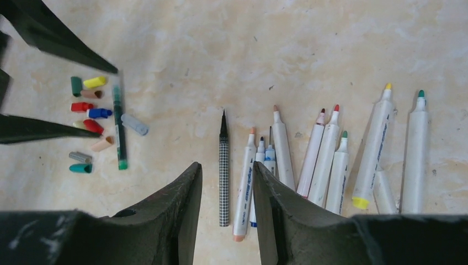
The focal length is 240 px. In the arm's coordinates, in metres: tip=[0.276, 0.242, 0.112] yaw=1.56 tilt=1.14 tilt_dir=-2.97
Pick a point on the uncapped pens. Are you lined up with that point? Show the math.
Uncapped pens: pixel (328, 160)
Going straight down, the gripper lands at: (265, 176)
Error right in the picture ≈ 0.060 m
Error up in the picture ≈ 0.013 m
Picture right, in the arm's axes = (cos(yaw), sin(yaw)) = (cos(1.56), sin(1.56)) = (0.011, 1.000)
Picture up, in the arm's axes = (-sin(yaw), cos(yaw)) = (-1.000, 0.011)
Move = error right × picture right + error up × picture up = 0.060 × (0.011, 1.000) + 0.013 × (-1.000, 0.011) = (-0.012, 0.060) m
New position = tip + move = (0.276, 0.242) + (-0.012, 0.060) = (0.264, 0.302) m
Distance to move = √((-0.012)² + 0.060²) = 0.061 m
Lined up (within 0.02 m)? 0.061 ≥ 0.02, so no
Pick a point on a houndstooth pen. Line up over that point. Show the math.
Houndstooth pen: pixel (224, 176)
Going straight down, the gripper lands at: (265, 176)
Error right in the picture ≈ -0.042 m
Error up in the picture ≈ 0.001 m
Picture right, in the arm's axes = (cos(yaw), sin(yaw)) = (cos(1.56), sin(1.56)) = (0.011, 1.000)
Picture up, in the arm's axes = (-sin(yaw), cos(yaw)) = (-1.000, 0.011)
Move = error right × picture right + error up × picture up = -0.042 × (0.011, 1.000) + 0.001 × (-1.000, 0.011) = (-0.001, -0.042) m
New position = tip + move = (0.276, 0.242) + (-0.001, -0.042) = (0.275, 0.200) m
Distance to move = √((-0.001)² + (-0.042)²) = 0.042 m
Lined up to begin with (within 0.02 m)? 0.042 ≥ 0.02, so no
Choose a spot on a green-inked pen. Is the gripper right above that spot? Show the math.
Green-inked pen: pixel (118, 130)
Going straight down, the gripper lands at: (265, 176)
Error right in the picture ≈ -0.189 m
Error up in the picture ≈ 0.062 m
Picture right, in the arm's axes = (cos(yaw), sin(yaw)) = (cos(1.56), sin(1.56)) = (0.011, 1.000)
Picture up, in the arm's axes = (-sin(yaw), cos(yaw)) = (-1.000, 0.011)
Move = error right × picture right + error up × picture up = -0.189 × (0.011, 1.000) + 0.062 × (-1.000, 0.011) = (-0.064, -0.188) m
New position = tip + move = (0.276, 0.242) + (-0.064, -0.188) = (0.212, 0.054) m
Distance to move = √((-0.064)² + (-0.188)²) = 0.199 m
Lined up (within 0.02 m)? 0.199 ≥ 0.02, so no
